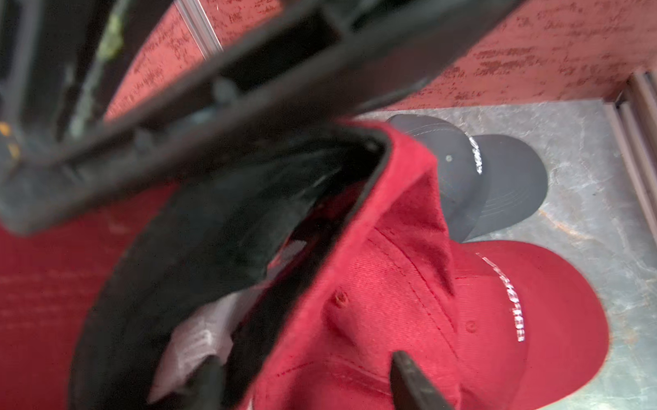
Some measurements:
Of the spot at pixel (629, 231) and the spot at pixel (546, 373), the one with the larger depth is the spot at pixel (629, 231).
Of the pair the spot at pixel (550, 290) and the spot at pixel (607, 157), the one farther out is the spot at pixel (607, 157).
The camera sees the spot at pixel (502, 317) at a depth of 230 mm.
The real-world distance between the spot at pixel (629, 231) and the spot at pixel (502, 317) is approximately 237 mm.
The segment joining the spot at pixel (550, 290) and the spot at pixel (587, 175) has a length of 186 mm.
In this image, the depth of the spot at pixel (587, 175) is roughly 391 mm.
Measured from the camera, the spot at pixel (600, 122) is 431 mm away.
